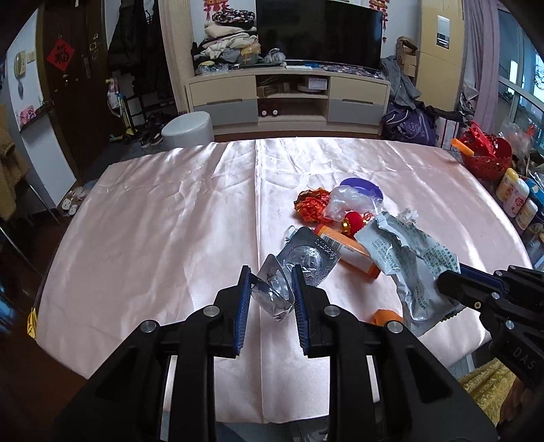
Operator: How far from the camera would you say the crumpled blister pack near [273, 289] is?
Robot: It's roughly 13.1 centimetres from the lens.
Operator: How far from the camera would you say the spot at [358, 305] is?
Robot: It's roughly 20.7 centimetres from the lens.
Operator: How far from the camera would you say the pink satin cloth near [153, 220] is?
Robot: It's roughly 30.8 centimetres from the lens.
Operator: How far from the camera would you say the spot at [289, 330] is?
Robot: It's roughly 19.3 centimetres from the lens.
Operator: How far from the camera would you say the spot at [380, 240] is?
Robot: It's roughly 17.4 centimetres from the lens.
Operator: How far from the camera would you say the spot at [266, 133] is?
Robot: It's roughly 144.2 centimetres from the lens.
